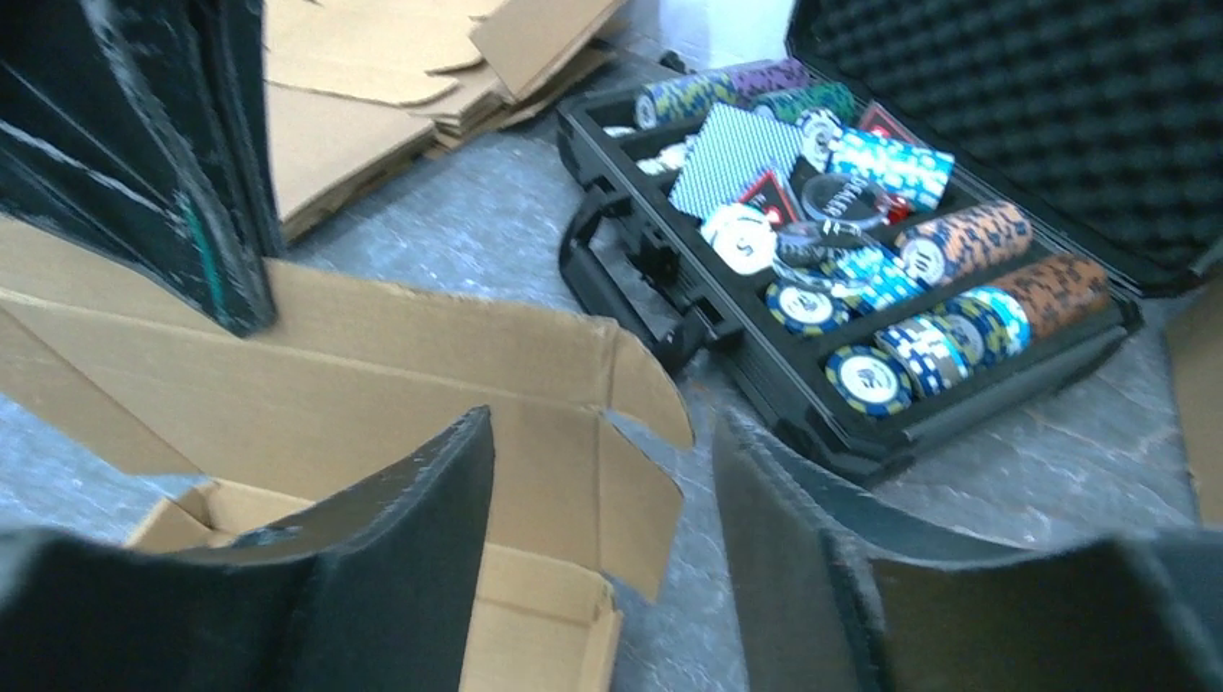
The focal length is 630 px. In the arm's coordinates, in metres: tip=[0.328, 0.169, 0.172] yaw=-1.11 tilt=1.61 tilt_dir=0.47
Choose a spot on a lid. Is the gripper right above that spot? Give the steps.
Lid: at (1063, 90)
Where the gripper would land: (593, 624)
Offset right in the picture ≈ 0.257 m
Offset up in the picture ≈ 0.252 m
Picture right, in the arm's axes = (cos(yaw), sin(yaw)) = (cos(-1.11), sin(-1.11)) = (0.445, -0.896)
Picture up, in the arm's axes = (-sin(yaw), cos(yaw)) = (0.896, 0.445)
Move = offset right · picture right + offset up · picture up = 0.257 · (0.445, -0.896) + 0.252 · (0.896, 0.445) = (0.340, -0.118) m
Goal = tip + move = (0.328, 0.169) + (0.340, -0.118) = (0.668, 0.051) m
Distance to move = √(0.340² + (-0.118)²) = 0.360 m
Lined up (within 0.02 m)? 0.360 ≥ 0.02, so no
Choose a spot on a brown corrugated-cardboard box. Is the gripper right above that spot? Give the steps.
Brown corrugated-cardboard box: at (281, 411)
Where the gripper would land: (593, 624)
Offset right in the picture ≈ -0.099 m
Offset up in the picture ≈ 0.026 m
Picture right, in the arm's axes = (cos(yaw), sin(yaw)) = (cos(-1.11), sin(-1.11)) = (0.445, -0.896)
Picture up, in the arm's axes = (-sin(yaw), cos(yaw)) = (0.896, 0.445)
Move = offset right · picture right + offset up · picture up = -0.099 · (0.445, -0.896) + 0.026 · (0.896, 0.445) = (-0.021, 0.100) m
Goal = tip + move = (0.328, 0.169) + (-0.021, 0.100) = (0.307, 0.269) m
Distance to move = √((-0.021)² + 0.100²) = 0.102 m
Lined up (within 0.02 m)? 0.102 ≥ 0.02, so no
